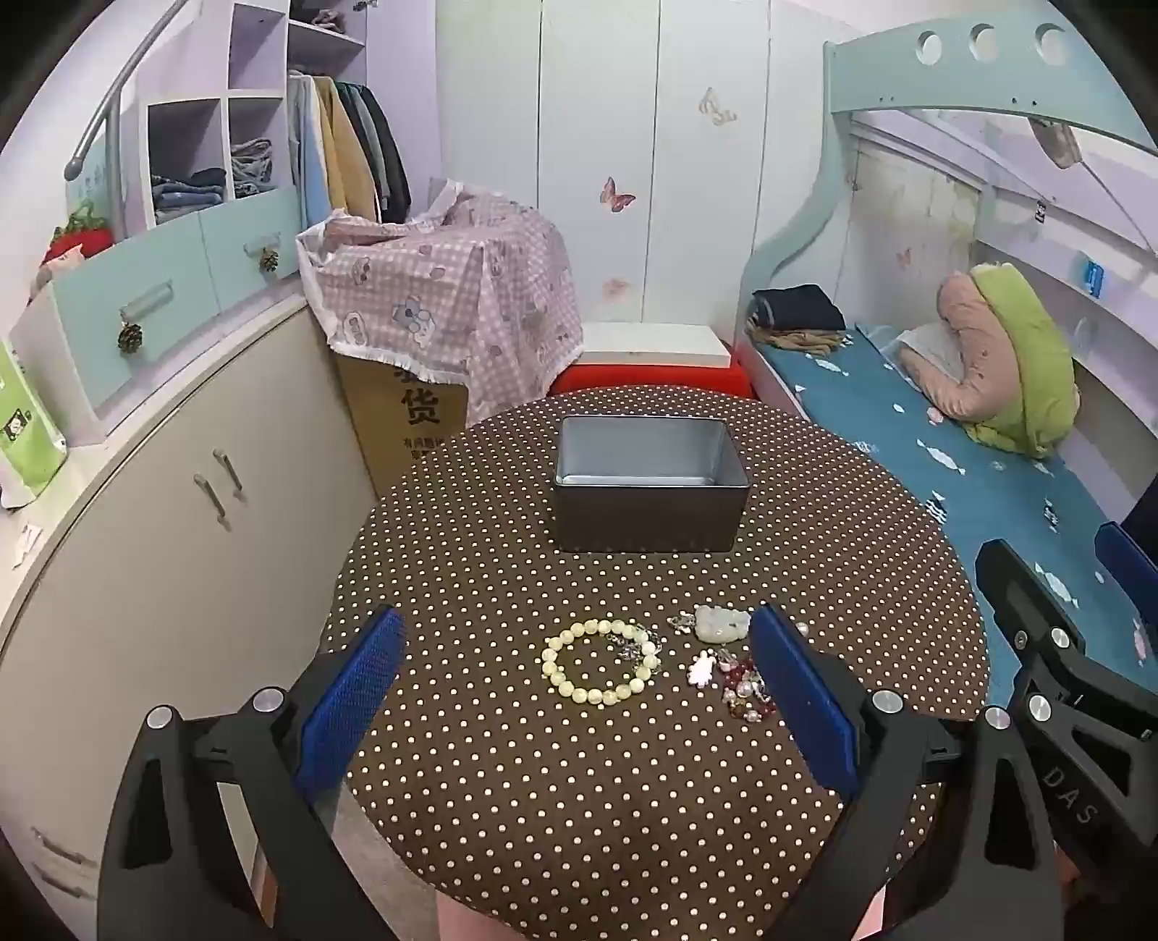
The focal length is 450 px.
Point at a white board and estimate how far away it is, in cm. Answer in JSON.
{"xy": [585, 145], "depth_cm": 124.4}
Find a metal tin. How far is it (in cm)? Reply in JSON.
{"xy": [609, 462], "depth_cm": 41.9}
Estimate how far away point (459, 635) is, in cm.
29.9
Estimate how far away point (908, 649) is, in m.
0.267
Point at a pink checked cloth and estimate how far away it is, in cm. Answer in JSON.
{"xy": [464, 292], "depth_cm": 86.4}
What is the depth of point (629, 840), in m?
0.191
